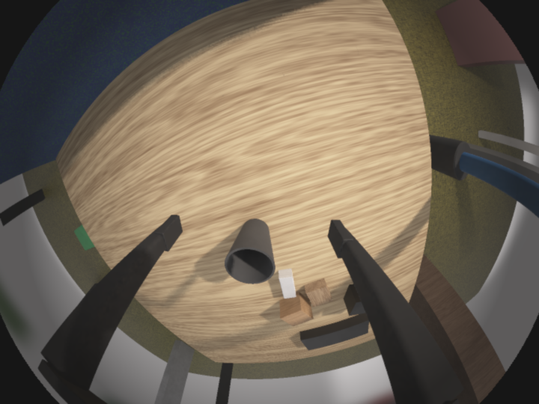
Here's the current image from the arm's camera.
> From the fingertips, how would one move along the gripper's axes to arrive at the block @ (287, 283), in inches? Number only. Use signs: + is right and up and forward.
(1.8, -8.4, 5.4)
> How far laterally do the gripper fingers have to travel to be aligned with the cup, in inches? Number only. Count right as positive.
-0.8
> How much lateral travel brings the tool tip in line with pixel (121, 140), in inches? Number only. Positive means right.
-10.6
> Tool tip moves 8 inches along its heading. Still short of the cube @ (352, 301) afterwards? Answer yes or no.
no
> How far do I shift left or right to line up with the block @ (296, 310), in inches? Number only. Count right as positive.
2.7
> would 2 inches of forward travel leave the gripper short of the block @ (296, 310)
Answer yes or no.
yes
